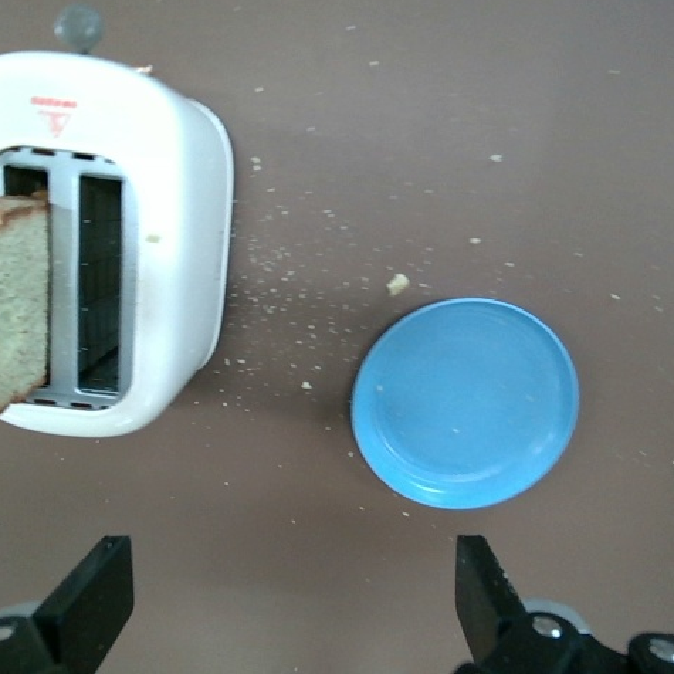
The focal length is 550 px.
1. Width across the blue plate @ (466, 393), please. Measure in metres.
0.20 m
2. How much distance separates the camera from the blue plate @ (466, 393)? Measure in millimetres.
498 mm
